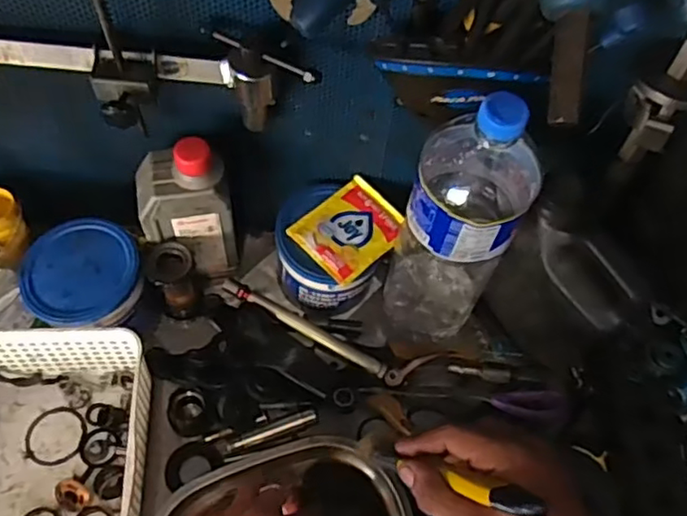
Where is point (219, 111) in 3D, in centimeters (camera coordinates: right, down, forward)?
(-11.0, -12.9, 55.0)

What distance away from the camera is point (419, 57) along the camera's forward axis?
43.1cm

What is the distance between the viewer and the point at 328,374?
60.1cm

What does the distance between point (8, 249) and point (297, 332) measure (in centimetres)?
27.7

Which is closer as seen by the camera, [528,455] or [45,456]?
[528,455]

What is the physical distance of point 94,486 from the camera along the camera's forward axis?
540 millimetres

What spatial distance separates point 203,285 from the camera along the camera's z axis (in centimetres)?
65.0

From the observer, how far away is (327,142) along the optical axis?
22.79 inches

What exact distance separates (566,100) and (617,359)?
46.2 centimetres

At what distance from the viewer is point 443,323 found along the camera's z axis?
63.8 cm

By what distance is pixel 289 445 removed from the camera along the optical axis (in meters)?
0.56

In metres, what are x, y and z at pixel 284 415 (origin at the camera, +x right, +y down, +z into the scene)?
(-0.055, 0.148, 0.588)

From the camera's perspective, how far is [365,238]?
0.58 m

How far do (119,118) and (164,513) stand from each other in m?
0.32

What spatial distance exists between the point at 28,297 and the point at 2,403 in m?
0.12

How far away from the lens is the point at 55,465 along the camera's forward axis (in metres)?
0.56

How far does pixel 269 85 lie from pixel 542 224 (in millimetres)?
242

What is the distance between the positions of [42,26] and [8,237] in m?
0.20

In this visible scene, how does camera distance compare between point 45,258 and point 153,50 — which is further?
point 45,258

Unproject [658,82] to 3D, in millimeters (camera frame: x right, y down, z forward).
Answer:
(226, -126, 450)

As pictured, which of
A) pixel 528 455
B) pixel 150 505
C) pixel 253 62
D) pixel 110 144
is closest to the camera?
pixel 528 455

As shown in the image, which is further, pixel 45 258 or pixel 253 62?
pixel 45 258

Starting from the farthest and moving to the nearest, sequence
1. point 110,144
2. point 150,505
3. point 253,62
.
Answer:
point 110,144, point 150,505, point 253,62
